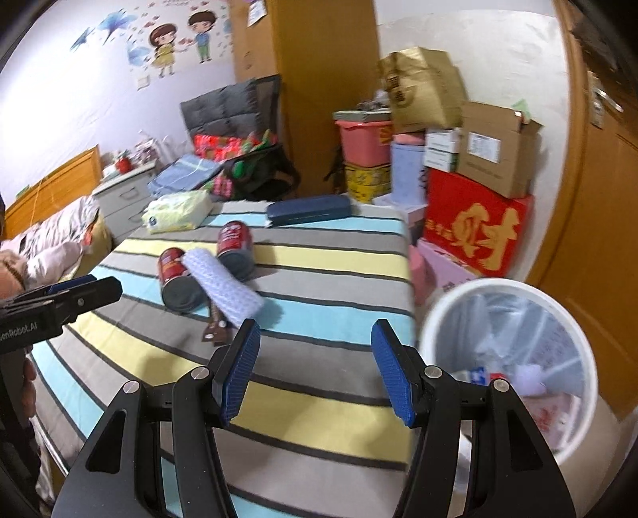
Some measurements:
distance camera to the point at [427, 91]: 23 inches
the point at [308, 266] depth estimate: 12 inches
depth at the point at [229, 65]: 46 inches
